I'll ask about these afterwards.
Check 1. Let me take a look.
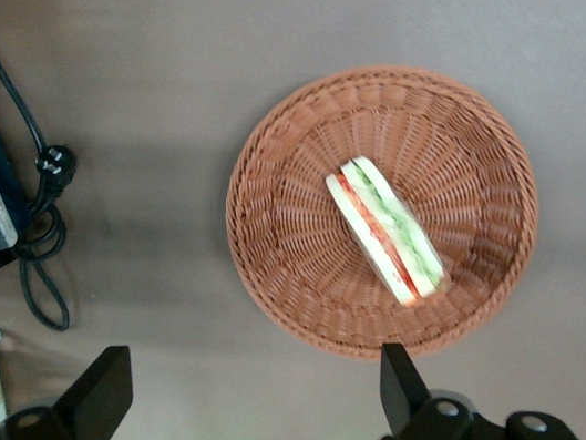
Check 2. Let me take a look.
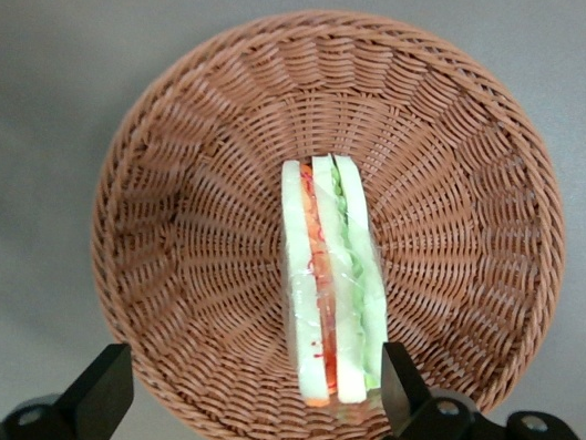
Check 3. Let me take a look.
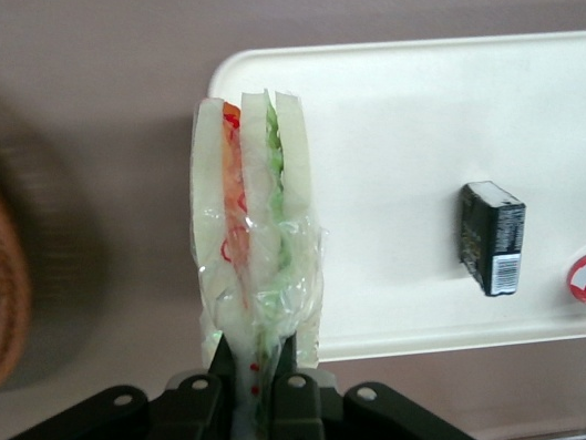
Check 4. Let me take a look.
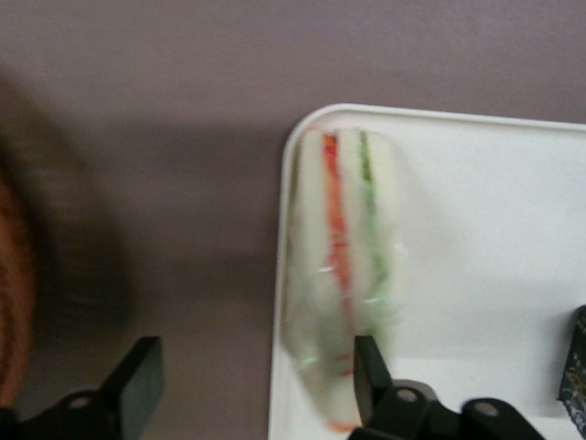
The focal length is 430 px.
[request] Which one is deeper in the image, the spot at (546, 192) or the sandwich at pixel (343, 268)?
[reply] It's the spot at (546, 192).
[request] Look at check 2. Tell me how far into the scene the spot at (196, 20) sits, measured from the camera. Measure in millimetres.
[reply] The spot at (196, 20) sits about 296 millimeters away.
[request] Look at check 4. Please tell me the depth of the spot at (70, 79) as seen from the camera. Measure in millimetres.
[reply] I'd say 257 millimeters.
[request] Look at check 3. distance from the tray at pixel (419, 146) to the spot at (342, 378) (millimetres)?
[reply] Approximately 232 millimeters.
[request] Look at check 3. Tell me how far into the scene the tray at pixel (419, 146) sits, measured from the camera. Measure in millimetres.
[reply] About 330 millimeters from the camera.
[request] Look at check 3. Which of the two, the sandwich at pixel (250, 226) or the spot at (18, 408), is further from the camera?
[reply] The spot at (18, 408) lies farther out.
